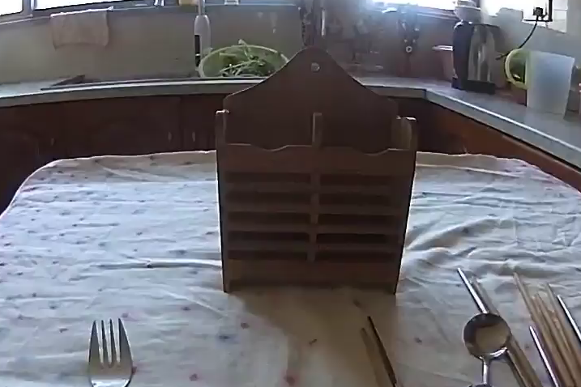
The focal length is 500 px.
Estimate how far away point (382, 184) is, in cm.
36.0
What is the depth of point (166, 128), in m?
1.41
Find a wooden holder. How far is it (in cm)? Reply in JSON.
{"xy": [313, 150], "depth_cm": 35.0}
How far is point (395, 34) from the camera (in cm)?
166.3
